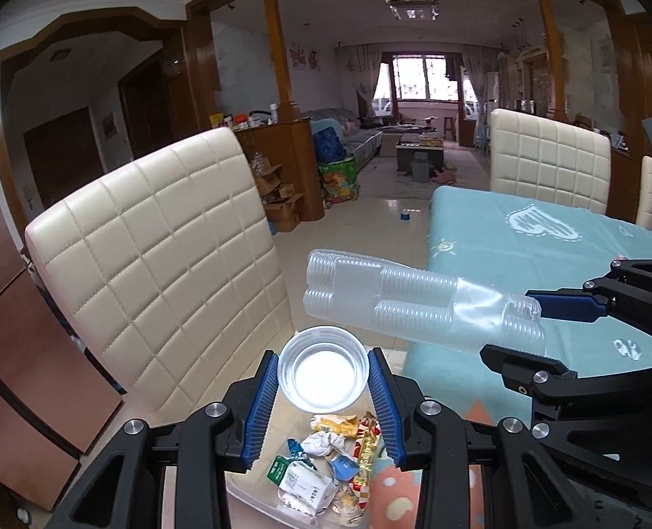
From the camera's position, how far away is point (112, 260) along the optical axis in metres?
0.28

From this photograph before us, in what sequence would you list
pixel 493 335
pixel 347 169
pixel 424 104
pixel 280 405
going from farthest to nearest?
pixel 424 104 > pixel 347 169 > pixel 280 405 > pixel 493 335

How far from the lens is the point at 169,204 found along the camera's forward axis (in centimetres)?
36.3

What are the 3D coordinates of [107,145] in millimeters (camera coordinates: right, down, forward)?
(-2895, -1660, 2677)

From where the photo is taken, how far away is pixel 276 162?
219.7 cm

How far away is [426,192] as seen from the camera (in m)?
2.75

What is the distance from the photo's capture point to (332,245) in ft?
6.57

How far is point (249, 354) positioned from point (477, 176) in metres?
3.64

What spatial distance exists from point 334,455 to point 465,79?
20.356 ft

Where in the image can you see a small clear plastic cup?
(323, 373)

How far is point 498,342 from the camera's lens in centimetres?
12.8

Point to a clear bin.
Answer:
(273, 509)

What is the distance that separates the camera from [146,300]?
0.33 meters

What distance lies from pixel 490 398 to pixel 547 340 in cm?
10.2

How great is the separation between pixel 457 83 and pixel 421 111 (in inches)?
41.10

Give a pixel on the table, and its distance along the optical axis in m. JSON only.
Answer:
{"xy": [529, 244], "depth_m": 0.361}

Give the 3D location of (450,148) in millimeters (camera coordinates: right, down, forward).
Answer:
(2388, -2264, 4726)

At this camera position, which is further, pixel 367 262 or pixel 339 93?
pixel 339 93

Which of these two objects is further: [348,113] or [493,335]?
[348,113]

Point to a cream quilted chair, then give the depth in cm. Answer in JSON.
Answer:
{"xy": [158, 258], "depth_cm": 34.8}

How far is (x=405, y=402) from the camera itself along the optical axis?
81mm
